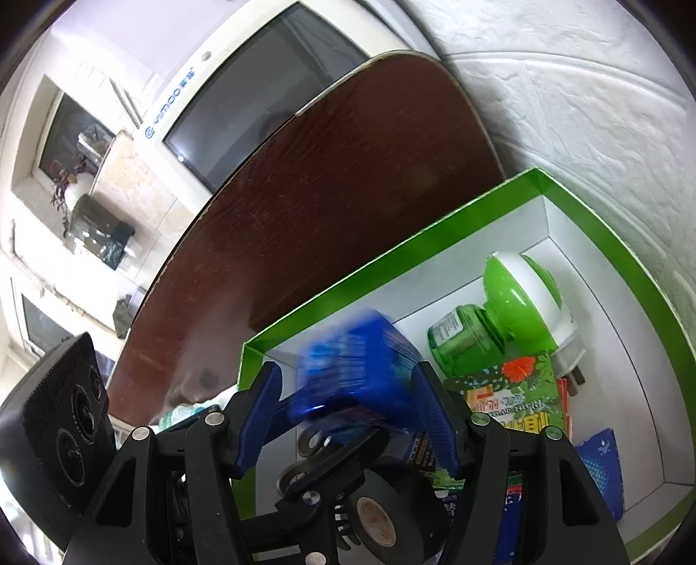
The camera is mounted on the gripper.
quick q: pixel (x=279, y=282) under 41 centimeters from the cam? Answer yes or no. yes
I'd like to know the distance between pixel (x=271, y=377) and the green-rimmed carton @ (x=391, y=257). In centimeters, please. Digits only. 11
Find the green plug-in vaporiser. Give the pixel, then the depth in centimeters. (x=517, y=295), 11 centimeters
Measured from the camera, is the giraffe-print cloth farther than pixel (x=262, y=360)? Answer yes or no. giraffe-print cloth not found
